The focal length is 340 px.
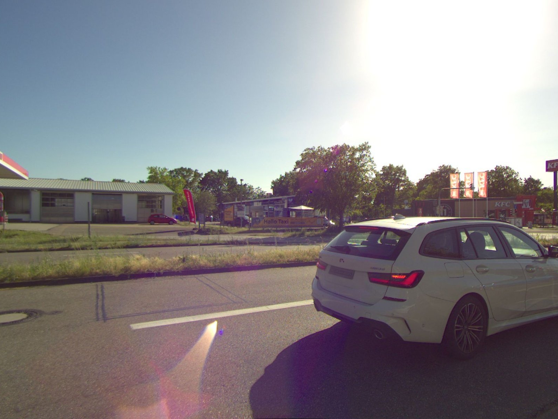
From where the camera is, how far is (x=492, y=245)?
412cm

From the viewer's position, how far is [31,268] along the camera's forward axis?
7.50 m

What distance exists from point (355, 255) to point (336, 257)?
0.29 metres

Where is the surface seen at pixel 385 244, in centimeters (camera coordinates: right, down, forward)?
(114, 36, 362)

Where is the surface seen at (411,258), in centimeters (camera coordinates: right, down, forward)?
(133, 47, 340)

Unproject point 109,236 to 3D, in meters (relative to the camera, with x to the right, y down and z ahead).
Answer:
(-11.04, 1.70, 22.96)

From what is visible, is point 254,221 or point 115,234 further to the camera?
point 254,221

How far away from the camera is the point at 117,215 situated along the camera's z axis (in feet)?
185

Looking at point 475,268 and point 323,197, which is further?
point 323,197

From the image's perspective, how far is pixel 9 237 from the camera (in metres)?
20.9

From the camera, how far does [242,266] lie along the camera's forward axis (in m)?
9.09

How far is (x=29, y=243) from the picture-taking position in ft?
57.9

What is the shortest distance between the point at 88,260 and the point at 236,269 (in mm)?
3384

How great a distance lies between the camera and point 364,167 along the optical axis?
32213 mm

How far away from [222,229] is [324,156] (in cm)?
1264

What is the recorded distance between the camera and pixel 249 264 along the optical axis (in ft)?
30.3

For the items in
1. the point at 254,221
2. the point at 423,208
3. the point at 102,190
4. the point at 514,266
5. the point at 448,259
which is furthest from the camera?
the point at 423,208

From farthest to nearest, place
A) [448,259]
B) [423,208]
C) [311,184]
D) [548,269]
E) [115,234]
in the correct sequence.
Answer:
[423,208]
[311,184]
[115,234]
[548,269]
[448,259]

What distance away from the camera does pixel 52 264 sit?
7690mm

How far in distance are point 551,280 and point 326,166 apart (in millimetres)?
26613

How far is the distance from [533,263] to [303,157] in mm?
31077

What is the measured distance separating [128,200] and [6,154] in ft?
72.0

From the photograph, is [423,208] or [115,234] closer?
[115,234]
